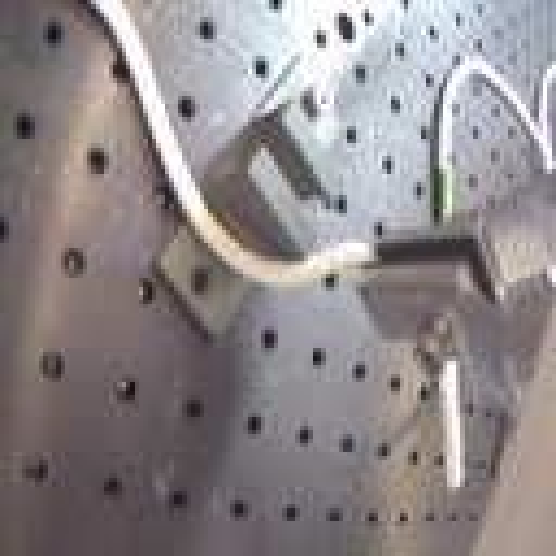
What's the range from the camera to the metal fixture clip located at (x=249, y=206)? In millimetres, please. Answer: 144
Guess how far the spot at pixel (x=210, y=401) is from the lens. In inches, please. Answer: 6.1
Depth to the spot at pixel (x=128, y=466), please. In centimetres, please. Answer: 13.7
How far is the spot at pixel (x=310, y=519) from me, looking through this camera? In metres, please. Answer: 0.182
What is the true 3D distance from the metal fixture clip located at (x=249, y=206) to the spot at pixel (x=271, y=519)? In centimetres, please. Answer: 9.2
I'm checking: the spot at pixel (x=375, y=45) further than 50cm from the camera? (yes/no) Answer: No.
